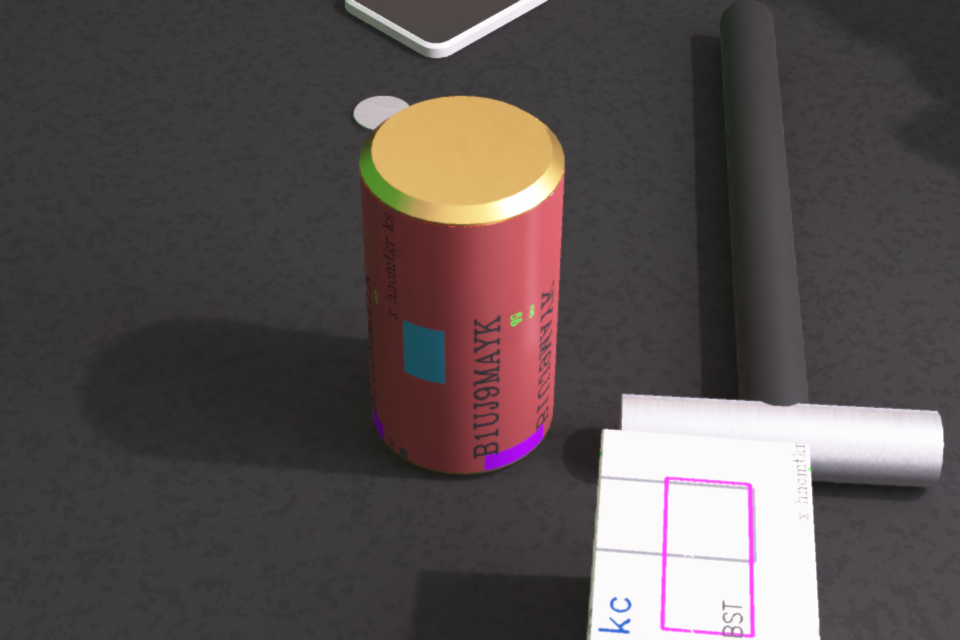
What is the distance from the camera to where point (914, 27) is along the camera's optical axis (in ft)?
2.738

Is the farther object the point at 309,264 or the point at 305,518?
the point at 309,264

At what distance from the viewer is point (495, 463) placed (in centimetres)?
61.6

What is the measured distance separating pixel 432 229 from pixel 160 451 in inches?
6.01

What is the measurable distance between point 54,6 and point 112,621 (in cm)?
37.8

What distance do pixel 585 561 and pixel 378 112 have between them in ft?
0.875

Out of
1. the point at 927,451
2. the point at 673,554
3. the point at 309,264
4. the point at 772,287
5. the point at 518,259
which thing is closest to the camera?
the point at 673,554

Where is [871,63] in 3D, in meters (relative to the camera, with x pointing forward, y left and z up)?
(0.812, -0.181, 0.119)

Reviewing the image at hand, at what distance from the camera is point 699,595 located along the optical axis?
0.491 metres

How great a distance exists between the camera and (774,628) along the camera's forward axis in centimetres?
48.3

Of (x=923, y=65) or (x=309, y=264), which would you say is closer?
(x=309, y=264)

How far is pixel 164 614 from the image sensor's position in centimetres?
57.6

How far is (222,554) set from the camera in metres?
0.595

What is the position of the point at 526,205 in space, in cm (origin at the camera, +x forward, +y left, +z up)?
(54.5, -1.4, 3.6)

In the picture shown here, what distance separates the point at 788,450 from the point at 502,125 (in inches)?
5.50

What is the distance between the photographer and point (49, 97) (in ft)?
2.589

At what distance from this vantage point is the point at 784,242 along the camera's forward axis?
0.681 metres

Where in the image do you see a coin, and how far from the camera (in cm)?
(377,111), 77.9 cm
